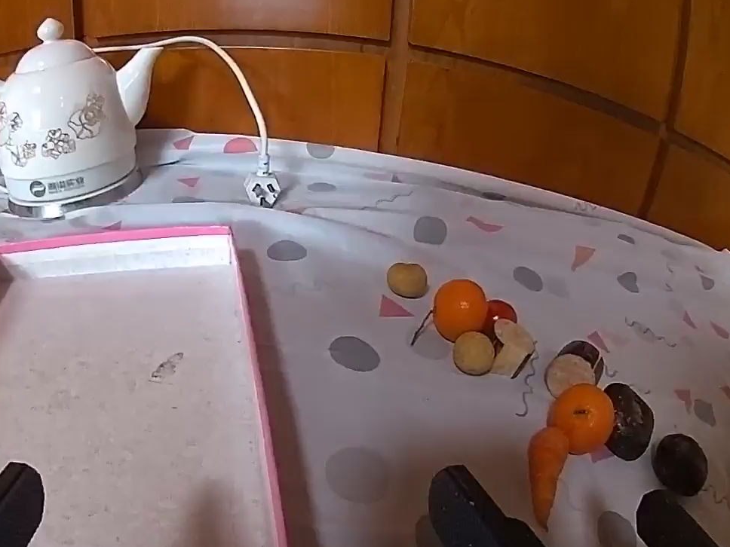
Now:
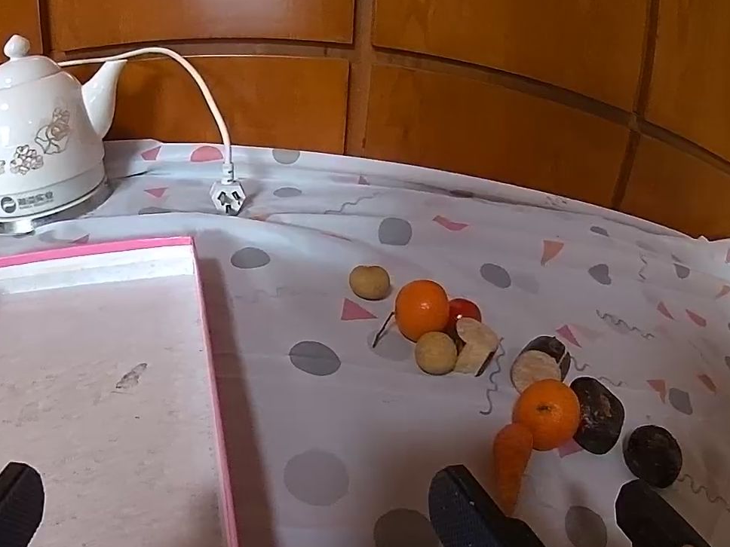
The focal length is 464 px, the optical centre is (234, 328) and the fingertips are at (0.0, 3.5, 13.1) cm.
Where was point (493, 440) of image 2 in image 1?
[528, 443]
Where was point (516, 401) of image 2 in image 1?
[551, 405]
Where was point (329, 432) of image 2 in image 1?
[370, 429]
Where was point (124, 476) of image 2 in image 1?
[160, 468]
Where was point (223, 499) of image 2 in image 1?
[268, 493]
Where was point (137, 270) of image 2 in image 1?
[173, 259]
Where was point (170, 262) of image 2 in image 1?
[206, 251]
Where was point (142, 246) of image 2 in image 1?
[178, 234]
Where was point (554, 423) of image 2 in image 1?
[590, 427]
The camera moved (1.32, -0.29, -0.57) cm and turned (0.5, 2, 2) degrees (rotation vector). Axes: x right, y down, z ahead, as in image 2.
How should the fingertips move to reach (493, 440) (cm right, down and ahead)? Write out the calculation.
Same point in image 1: (528, 443)
Lens distortion: too large to triangulate
Depth by eye ≈ 22.1 cm
Right of the camera ≈ 14.2 cm
Down from the camera ≈ 6.1 cm
From the fingertips = (right, down, depth) − fingertips = (14.2, 6.1, 22.1) − (0.0, 3.5, 13.1) = (14.2, 2.6, 9.0) cm
If I closed now, would that point be between the fingertips? no
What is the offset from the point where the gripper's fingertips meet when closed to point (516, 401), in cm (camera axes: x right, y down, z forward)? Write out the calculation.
Same point in image 1: (551, 405)
Lens distortion: too large to triangulate
Depth by eye ≈ 22.6 cm
Right of the camera ≈ 16.0 cm
Down from the camera ≈ 4.2 cm
From the fingertips = (right, down, depth) − fingertips = (16.0, 4.2, 22.6) − (0.0, 3.5, 13.1) = (16.0, 0.7, 9.5) cm
If I closed now, would that point be between the fingertips? no
